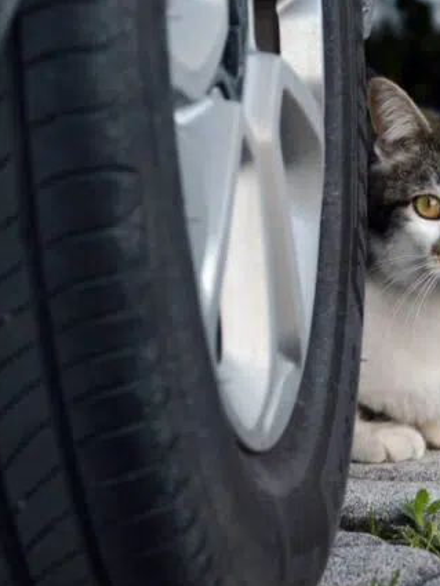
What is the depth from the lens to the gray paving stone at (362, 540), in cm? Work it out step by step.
Opposite edges: (333, 541), (385, 541)
Actual span parallel to the image plane ≈ 7.1 cm
Apparent span = 385 - 333 = 52 px
Focal length ≈ 1750 px
Distance from the camera = focal length * actual span / apparent span = 1750 * 7.1 / 52 = 238.9 cm
